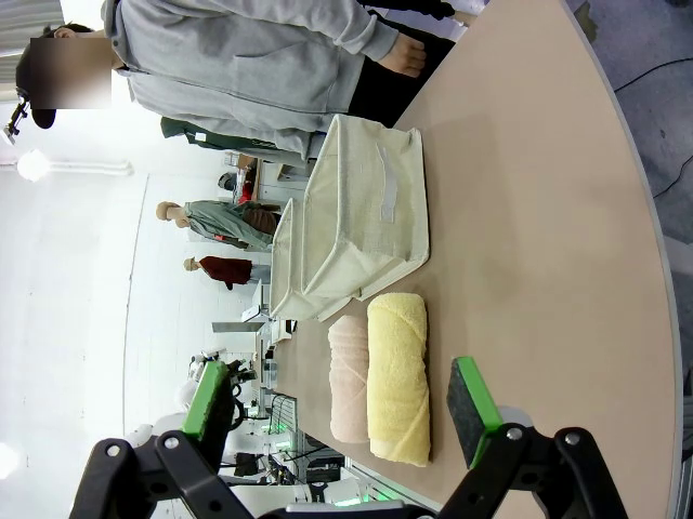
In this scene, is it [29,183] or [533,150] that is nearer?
[533,150]

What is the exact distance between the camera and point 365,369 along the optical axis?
0.641 m

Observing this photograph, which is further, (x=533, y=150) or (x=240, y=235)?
(x=240, y=235)

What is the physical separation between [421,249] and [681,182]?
940mm

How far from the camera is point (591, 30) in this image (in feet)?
3.554

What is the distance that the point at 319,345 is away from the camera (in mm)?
1023

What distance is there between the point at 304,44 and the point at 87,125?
4.935 meters

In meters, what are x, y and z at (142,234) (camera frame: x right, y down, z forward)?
(-3.033, -0.490, 5.253)

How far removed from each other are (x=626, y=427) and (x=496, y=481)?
0.231 meters

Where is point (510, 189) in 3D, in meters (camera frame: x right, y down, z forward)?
(0.167, -0.080, 0.377)

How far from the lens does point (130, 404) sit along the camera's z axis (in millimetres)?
4539

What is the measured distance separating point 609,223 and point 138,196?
6.222 metres

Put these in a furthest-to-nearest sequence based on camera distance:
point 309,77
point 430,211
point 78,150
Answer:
point 78,150
point 309,77
point 430,211

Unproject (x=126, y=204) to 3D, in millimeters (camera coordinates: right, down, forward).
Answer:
(-3353, -944, 5249)

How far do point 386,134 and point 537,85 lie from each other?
10.64 inches

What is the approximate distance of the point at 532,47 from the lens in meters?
0.339

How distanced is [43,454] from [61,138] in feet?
14.352

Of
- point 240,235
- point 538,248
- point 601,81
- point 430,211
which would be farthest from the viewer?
point 240,235

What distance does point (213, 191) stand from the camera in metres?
5.846

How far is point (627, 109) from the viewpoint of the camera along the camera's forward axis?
39.10 inches

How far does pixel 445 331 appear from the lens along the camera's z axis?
472 millimetres

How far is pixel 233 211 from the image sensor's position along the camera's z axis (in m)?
2.857
